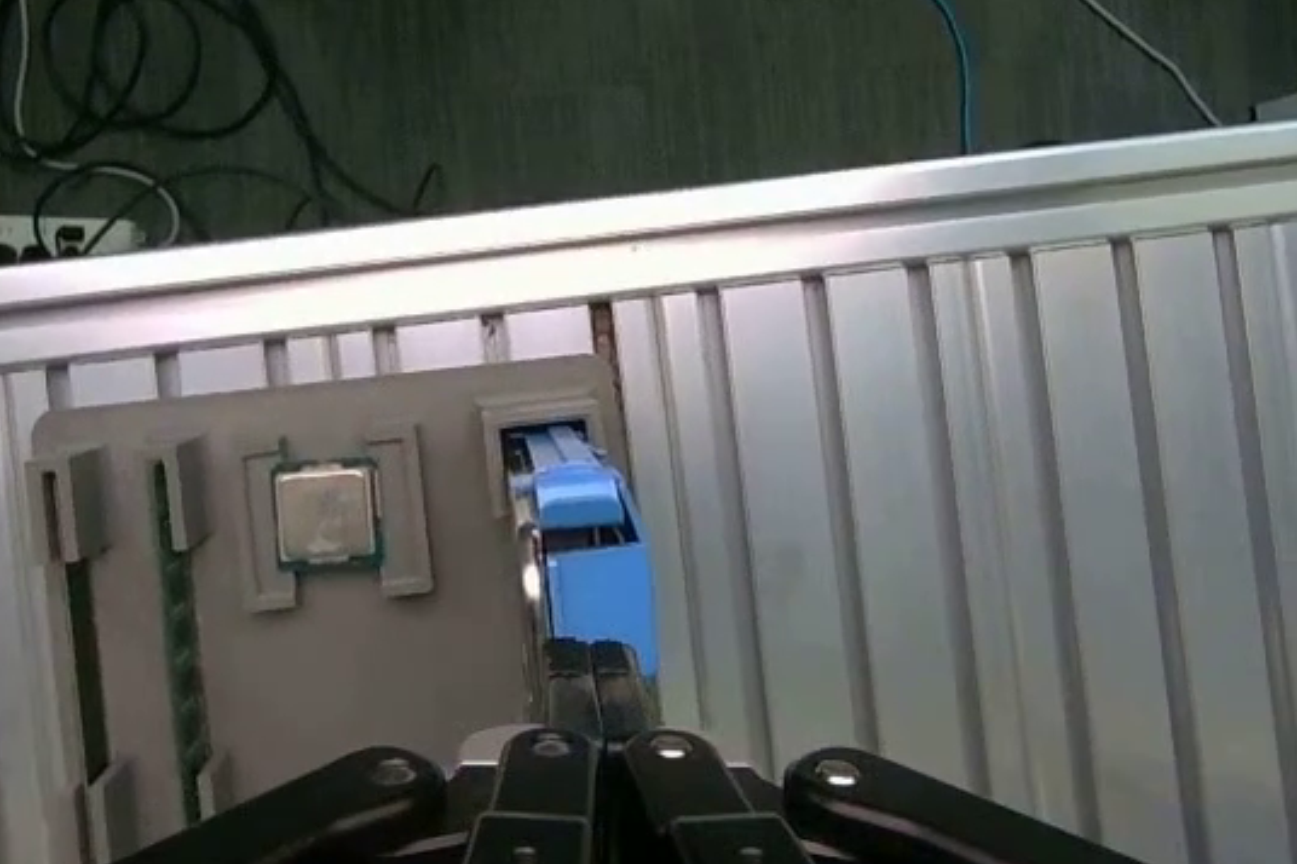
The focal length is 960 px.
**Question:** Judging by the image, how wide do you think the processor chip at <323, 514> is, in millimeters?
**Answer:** 34 mm.

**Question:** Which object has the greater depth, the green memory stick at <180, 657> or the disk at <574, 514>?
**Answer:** The green memory stick.

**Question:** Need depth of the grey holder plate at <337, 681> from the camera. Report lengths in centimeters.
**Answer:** 33.8 cm.

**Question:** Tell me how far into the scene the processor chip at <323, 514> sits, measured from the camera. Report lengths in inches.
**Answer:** 12.9 in.

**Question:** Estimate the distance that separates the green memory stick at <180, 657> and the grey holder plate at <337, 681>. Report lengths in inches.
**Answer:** 2.2 in.

